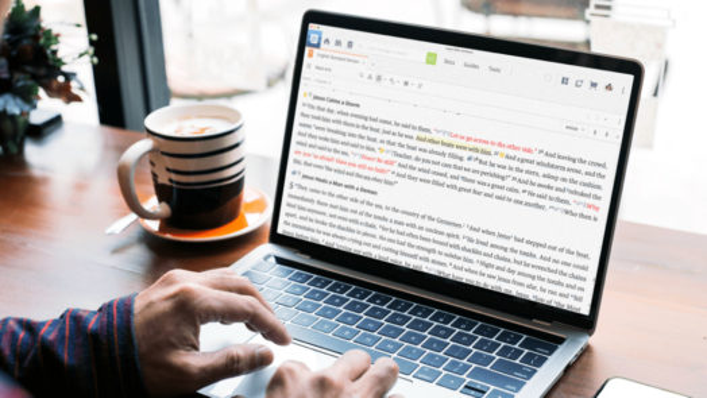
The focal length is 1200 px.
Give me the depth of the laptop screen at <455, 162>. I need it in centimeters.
99cm.
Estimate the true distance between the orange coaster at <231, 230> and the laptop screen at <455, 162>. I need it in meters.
0.25m.
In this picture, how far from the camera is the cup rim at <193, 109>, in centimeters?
116cm.
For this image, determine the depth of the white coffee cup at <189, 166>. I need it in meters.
1.09m.
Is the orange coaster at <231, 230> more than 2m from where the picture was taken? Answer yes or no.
No.
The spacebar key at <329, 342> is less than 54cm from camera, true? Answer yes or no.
No.
